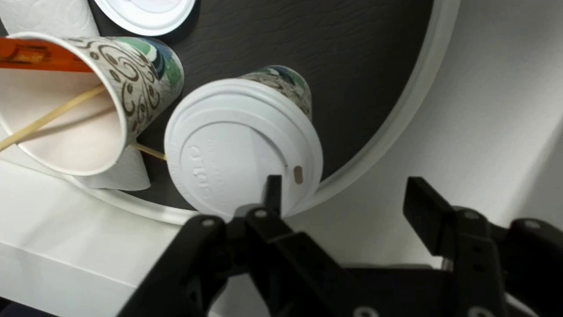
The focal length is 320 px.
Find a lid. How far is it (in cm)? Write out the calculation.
Position in the image: (232, 145)
Opposite edges: (165, 153), (320, 143)
Span in pixels = √((320 - 165)² + (153 - 143)²) = 155 px
Real span ≈ 8.6 cm
Depth = focal length · real span / span in pixels = 320 · 8.6 / 155 = 17.8 cm
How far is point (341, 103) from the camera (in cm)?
27.6
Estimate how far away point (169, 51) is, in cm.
26.9
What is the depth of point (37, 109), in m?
0.217
